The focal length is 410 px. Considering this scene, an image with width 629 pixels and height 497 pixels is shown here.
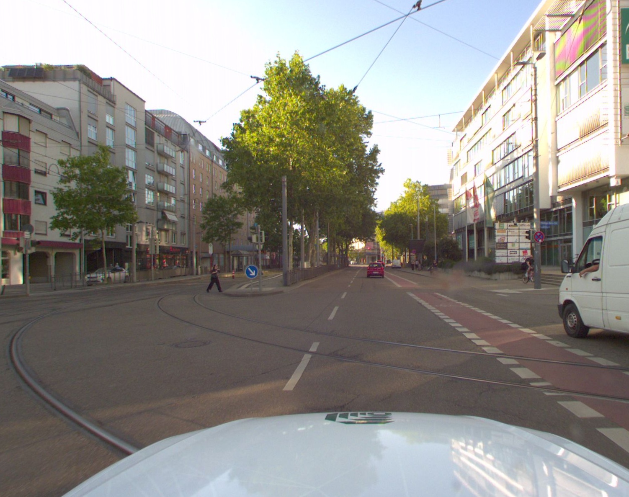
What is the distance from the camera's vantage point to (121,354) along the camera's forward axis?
7270 mm

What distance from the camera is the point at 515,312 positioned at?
11.5 meters

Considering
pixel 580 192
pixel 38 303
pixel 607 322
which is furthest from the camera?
pixel 580 192

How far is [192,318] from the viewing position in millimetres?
11872

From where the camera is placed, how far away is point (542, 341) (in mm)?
7169

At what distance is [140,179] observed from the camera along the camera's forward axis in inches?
2300

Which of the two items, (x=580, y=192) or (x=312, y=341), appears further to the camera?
(x=580, y=192)

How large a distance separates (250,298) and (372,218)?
60281mm

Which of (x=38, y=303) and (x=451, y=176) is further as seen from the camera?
(x=451, y=176)

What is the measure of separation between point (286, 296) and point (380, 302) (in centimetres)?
497

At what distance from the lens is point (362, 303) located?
571 inches

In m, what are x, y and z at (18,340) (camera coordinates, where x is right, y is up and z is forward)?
(-6.07, -1.90, 9.04)

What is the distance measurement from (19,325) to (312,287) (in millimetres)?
15340

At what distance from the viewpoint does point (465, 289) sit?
21.7 metres

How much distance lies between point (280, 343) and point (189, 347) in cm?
166

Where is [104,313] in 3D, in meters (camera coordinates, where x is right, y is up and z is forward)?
(-6.62, -2.07, 13.69)

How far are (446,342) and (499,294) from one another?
1269 centimetres

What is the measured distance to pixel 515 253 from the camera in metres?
28.7

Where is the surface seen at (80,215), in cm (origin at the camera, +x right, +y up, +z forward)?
(-1528, 215, 2864)

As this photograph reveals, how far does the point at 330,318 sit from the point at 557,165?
32752 millimetres

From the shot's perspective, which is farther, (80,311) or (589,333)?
(80,311)

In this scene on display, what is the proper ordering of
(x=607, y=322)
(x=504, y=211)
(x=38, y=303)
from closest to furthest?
1. (x=607, y=322)
2. (x=38, y=303)
3. (x=504, y=211)

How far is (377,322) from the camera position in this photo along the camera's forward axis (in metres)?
10.00
